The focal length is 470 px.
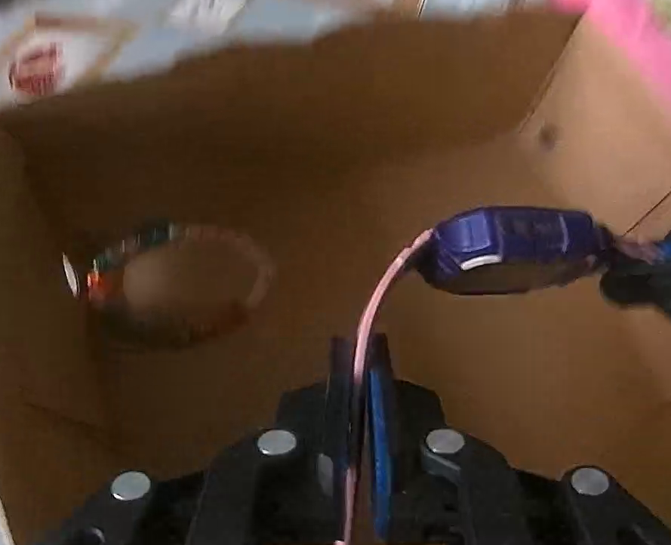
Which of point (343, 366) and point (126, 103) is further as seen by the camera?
point (126, 103)

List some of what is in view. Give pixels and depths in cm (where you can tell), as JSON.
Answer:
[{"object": "dark blue case", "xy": [509, 247]}, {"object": "fruit-patterned cloth", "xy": [47, 50], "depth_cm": 29.8}, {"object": "open cardboard box", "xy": [275, 124], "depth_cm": 20.0}, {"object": "beaded bracelet", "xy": [170, 275]}]

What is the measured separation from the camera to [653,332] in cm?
23.6

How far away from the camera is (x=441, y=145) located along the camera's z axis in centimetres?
26.9

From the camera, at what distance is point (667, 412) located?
0.218 m

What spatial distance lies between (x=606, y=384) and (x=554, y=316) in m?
0.054

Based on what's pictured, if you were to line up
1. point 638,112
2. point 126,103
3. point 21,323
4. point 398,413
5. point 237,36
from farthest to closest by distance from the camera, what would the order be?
1. point 237,36
2. point 638,112
3. point 126,103
4. point 21,323
5. point 398,413

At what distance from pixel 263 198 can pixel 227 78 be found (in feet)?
0.290

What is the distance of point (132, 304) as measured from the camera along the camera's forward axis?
0.718ft

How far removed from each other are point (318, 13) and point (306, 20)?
16 millimetres

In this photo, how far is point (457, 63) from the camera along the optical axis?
0.207 metres

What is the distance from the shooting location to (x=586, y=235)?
134 millimetres

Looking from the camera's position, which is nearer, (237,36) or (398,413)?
(398,413)

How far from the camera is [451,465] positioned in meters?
0.074

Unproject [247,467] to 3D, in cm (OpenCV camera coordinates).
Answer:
(-1.5, 3.3, 7.3)

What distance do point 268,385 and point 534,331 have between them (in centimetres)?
14.8

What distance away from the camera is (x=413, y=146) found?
25.8 centimetres

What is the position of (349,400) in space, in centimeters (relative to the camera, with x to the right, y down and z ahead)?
(0.3, 2.7, 9.6)
